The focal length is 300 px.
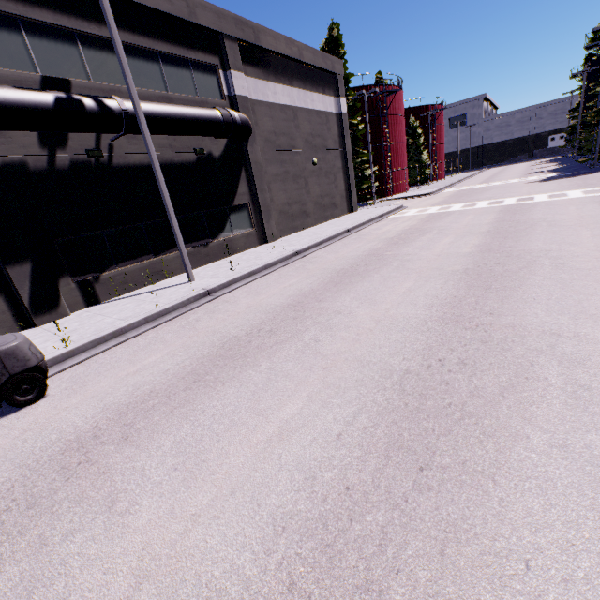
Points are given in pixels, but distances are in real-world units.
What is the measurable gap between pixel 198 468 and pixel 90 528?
1.07m

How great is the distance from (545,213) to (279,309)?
1262cm

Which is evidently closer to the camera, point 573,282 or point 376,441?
point 376,441

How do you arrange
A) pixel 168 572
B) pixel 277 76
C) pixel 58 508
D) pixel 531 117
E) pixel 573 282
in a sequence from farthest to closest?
1. pixel 531 117
2. pixel 277 76
3. pixel 573 282
4. pixel 58 508
5. pixel 168 572

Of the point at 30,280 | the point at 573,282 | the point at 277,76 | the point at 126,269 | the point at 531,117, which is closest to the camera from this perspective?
the point at 573,282

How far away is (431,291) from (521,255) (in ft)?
11.1

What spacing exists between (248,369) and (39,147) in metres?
10.2

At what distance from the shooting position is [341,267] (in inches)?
411

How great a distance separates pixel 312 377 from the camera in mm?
4660

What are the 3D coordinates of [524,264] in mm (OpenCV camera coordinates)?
(5628, -881, 7520)

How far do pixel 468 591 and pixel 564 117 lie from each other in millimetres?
92056

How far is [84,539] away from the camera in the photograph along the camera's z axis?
2863 mm

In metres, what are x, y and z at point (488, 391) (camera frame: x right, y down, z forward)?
(2.34, 1.13, 3.71)

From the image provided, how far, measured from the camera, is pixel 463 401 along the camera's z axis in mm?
3627

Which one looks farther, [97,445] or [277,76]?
[277,76]

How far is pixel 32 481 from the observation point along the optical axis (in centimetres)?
369

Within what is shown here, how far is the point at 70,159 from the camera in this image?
392 inches

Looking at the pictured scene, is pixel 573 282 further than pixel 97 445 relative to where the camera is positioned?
Yes

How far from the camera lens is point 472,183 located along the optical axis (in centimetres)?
3538

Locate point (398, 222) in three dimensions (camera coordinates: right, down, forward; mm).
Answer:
(5780, -4520, 17531)

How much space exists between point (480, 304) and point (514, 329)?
1.13 m

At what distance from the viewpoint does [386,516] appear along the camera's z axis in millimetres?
2568

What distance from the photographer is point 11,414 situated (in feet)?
17.2
